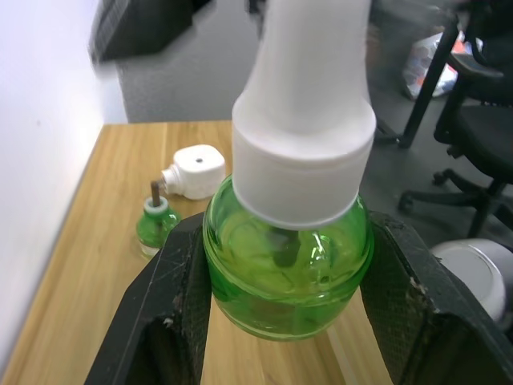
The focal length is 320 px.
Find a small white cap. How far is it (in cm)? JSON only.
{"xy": [305, 119], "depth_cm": 5.5}
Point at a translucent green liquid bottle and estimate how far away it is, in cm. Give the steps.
Pixel: (284, 284)
Opposite edges: (206, 251), (362, 276)
Size in pixels = √((362 − 206)² + (276 − 251)²) = 158 px
Real size ≈ 3.6 cm
Distance from the camera = focal length × real size / size in pixels = 320 × 3.6 / 158 = 7.3 cm
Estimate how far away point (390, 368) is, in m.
0.07
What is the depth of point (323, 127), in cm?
5.6
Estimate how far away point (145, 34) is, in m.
0.10
